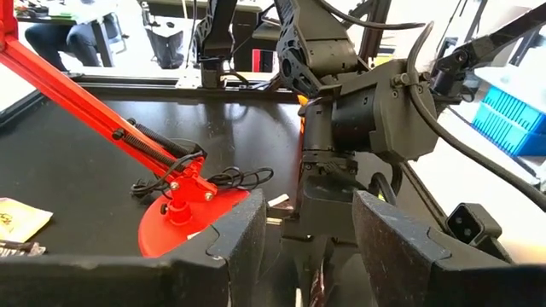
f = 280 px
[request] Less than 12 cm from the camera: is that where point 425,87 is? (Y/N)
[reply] N.
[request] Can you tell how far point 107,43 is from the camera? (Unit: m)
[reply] 1.983 m.
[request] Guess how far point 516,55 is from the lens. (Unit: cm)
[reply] 237.9 cm.
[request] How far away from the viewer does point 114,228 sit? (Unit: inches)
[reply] 13.5 in.
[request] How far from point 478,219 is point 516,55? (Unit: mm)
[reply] 2930 mm.
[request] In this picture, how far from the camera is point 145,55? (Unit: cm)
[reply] 289.1 cm.
